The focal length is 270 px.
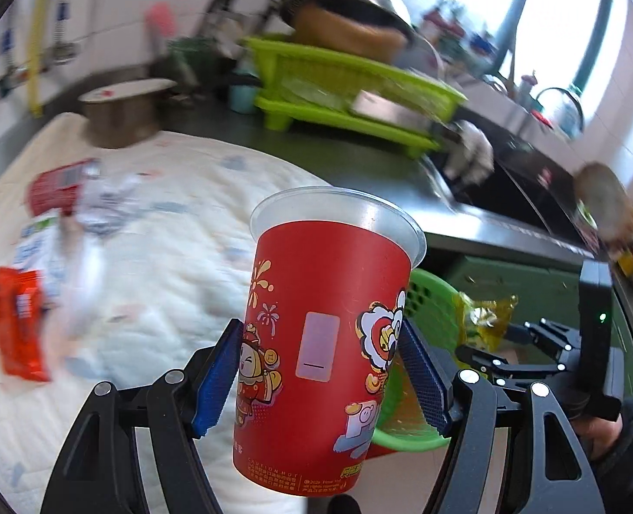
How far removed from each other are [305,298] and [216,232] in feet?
0.70

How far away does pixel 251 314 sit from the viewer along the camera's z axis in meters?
0.10

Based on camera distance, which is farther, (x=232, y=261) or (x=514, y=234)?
(x=514, y=234)

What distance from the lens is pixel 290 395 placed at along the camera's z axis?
0.08 m

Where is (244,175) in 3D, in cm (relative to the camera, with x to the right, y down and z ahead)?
(-9.9, -11.1, 34.3)

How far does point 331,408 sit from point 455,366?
46 millimetres

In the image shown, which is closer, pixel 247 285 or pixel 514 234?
pixel 247 285

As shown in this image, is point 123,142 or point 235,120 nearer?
point 123,142

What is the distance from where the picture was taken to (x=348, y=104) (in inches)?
16.82

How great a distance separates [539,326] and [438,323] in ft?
0.71

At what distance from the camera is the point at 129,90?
35.2 centimetres

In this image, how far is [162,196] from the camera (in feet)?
0.95

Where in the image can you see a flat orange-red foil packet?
(20, 321)

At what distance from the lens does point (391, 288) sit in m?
0.10

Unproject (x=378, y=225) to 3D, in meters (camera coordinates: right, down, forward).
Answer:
(0.023, -0.012, 0.098)

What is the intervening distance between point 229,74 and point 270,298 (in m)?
0.44

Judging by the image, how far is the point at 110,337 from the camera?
0.572 feet

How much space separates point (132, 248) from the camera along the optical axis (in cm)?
23.5

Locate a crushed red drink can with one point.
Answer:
(59,186)
